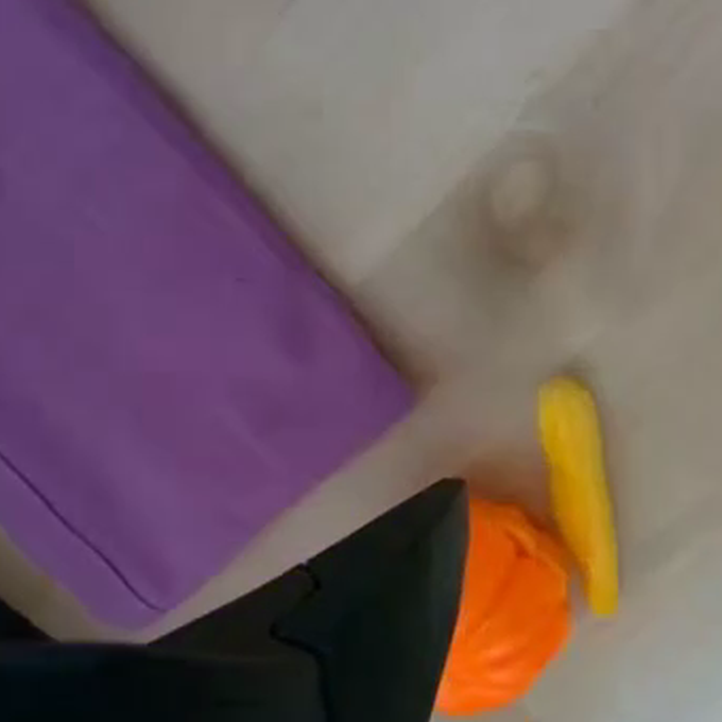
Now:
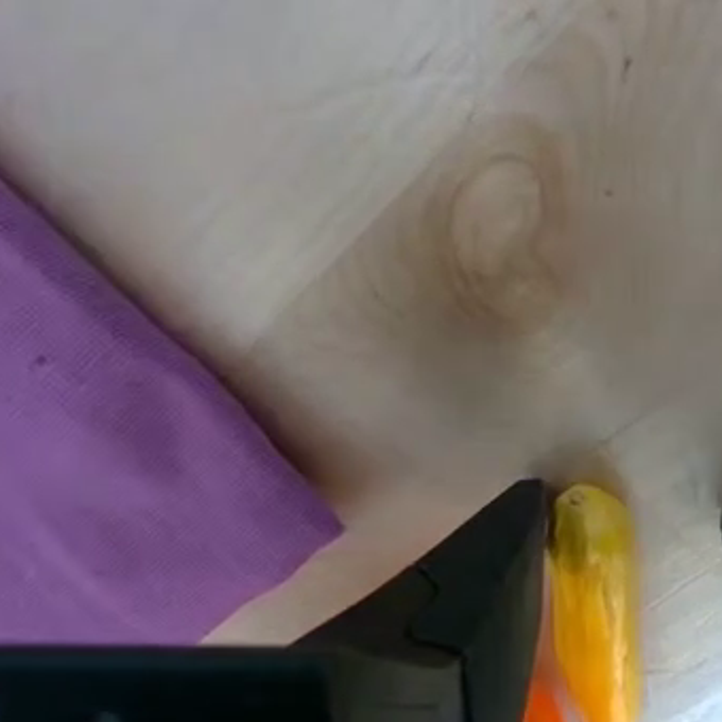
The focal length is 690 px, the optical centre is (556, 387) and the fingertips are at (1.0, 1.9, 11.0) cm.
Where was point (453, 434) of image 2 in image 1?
[492, 345]
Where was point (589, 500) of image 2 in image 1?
[564, 389]
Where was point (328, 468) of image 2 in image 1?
[411, 365]
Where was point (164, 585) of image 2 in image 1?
[304, 442]
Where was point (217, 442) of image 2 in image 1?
[342, 347]
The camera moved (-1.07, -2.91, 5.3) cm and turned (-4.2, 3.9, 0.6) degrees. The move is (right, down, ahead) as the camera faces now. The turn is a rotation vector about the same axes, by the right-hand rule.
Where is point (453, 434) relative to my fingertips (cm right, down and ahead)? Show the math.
Match in image 1: (492, 345)
Lens distortion: small
Without the rotation = (492, 345) rotated by (4.2, -3.9, -0.6) degrees = (443, 294)
Parallax in y = 294 − 434 = -140 px
Pixels from centre = 294 − 387 = -93 px
Depth = (focal length × move down − pixels from centre × move ahead) / parallax = (690 × (-2.91) − (-93) × 5.3) / (-140) = (-2007.9 − (-492.9)) / (-140) = -1515 / (-140) = 10.8 cm
Right of the camera = (x − centre x) × depth / focal length = (453 − 556) × 10.8 / 690 = -1.6 cm
Down from the camera = (y − centre y) × depth / focal length = (434 − 387) × 10.8 / 690 = 0.7 cm
From the fingertips = (right, down, depth) − fingertips = (-1.6, 0.7, 10.8) − (1.0, 1.9, 11.0) = (-2.6, -1.2, -0.2) cm
Between the fingers? maybe
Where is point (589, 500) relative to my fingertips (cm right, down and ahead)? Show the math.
Match in image 1: (564, 389)
Lens distortion: small
Without the rotation = (564, 389) rotated by (4.2, -3.9, -0.6) degrees = (517, 338)
Parallax in y = 338 − 500 = -162 px
Pixels from centre = 338 − 387 = -49 px
Depth = (focal length × move down − pixels from centre × move ahead) / parallax = (690 × (-2.91) − (-49) × 5.3) / (-162) = (-2007.9 − (-259.7)) / (-162) = -1748.2 / (-162) = 10.8 cm
Right of the camera = (x − centre x) × depth / focal length = (589 − 556) × 10.8 / 690 = 0.5 cm
Down from the camera = (y − centre y) × depth / focal length = (500 − 387) × 10.8 / 690 = 1.8 cm
From the fingertips = (right, down, depth) − fingertips = (0.5, 1.8, 10.8) − (1.0, 1.9, 11.0) = (-0.5, -0.1, -0.2) cm
Between the fingers? yes
